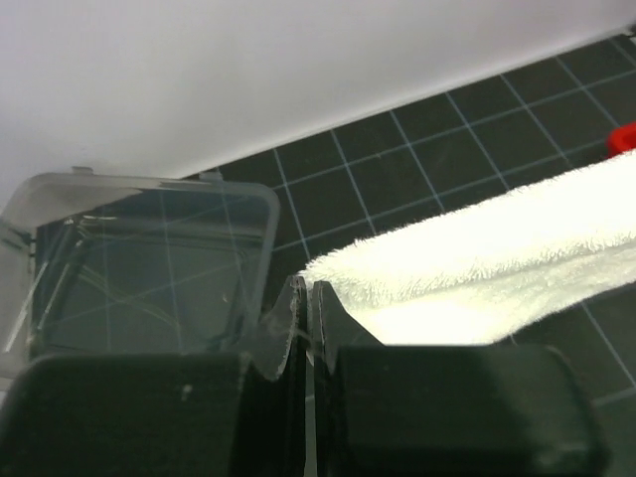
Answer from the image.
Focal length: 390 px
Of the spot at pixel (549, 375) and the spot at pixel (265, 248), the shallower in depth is the spot at pixel (549, 375).
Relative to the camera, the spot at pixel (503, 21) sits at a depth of 62.0 centimetres.
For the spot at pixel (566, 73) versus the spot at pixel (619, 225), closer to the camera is the spot at pixel (619, 225).
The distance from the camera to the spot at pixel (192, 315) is 55.9 centimetres.
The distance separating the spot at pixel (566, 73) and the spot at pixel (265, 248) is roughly 60.6 centimetres.
